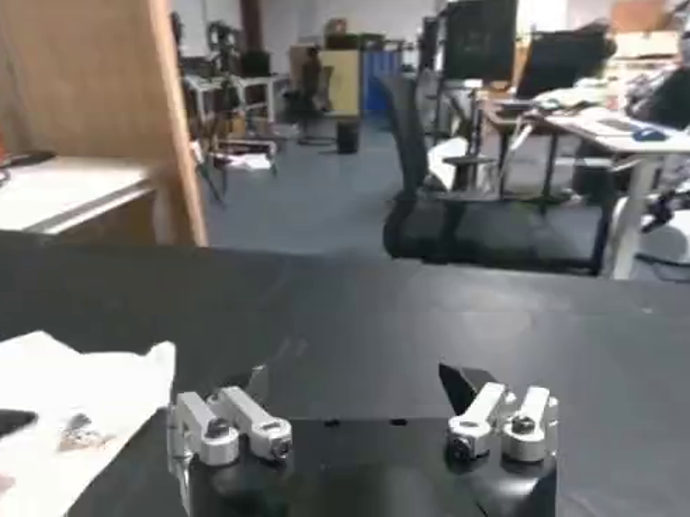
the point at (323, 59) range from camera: 624 cm
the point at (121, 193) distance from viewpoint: 110 cm
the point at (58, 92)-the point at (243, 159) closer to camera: the point at (58, 92)
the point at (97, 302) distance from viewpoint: 53 cm
